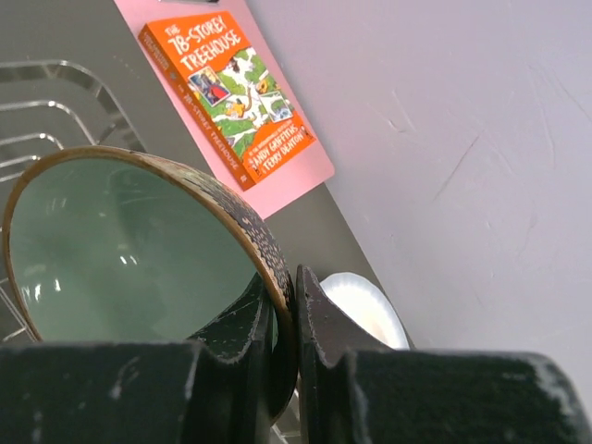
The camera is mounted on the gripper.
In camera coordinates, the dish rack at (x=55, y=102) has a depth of 30 centimetres.
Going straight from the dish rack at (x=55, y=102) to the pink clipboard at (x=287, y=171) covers 26 centimetres.
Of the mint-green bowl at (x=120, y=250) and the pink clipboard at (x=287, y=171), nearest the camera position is the mint-green bowl.
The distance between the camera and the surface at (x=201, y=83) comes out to 39 centimetres.
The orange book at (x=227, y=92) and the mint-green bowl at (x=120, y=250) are 30 centimetres apart.
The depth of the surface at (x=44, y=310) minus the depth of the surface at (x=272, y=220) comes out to -28 centimetres.
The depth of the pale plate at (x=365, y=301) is 46 centimetres.
